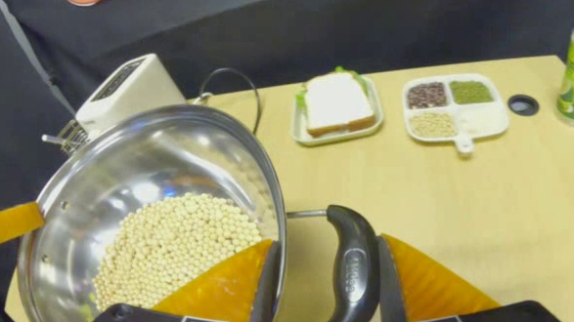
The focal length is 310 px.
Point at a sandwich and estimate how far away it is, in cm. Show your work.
Pixel: (333, 99)
Edge pixels: (305, 111), (367, 93)
Size in the image = √((367 - 305)² + (111 - 93)²) = 65 px
Actual size ≈ 10.9 cm
Depth = focal length · actual size / size in the image = 310 · 10.9 / 65 = 52.0 cm
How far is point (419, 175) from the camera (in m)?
0.404
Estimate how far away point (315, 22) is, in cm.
65.4
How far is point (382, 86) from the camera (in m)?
0.587
